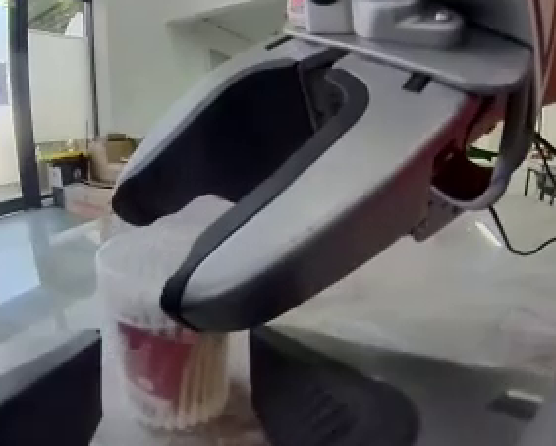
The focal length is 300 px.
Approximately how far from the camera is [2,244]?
1.64 meters

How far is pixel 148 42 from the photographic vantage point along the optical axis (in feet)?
11.18

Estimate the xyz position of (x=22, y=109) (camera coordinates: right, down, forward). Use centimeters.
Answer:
(-246.4, -115.8, 206.8)

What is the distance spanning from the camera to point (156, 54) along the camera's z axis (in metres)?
3.62

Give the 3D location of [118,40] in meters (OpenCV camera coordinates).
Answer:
(-1.805, -2.311, 2.899)

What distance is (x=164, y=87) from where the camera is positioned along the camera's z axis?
12.930ft

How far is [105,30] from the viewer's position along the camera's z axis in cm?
266.2

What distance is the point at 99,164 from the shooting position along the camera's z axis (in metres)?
2.75

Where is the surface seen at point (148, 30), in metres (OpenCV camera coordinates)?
(-1.602, -2.711, 3.352)

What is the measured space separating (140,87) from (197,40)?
180.2cm

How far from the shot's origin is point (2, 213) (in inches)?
83.12

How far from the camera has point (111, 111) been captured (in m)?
3.05

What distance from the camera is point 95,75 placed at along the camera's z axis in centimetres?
291.9
